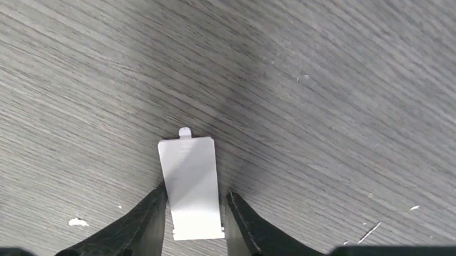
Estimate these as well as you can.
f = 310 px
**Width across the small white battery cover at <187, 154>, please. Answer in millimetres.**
24 mm

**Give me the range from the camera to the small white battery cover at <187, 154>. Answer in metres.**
0.135 m

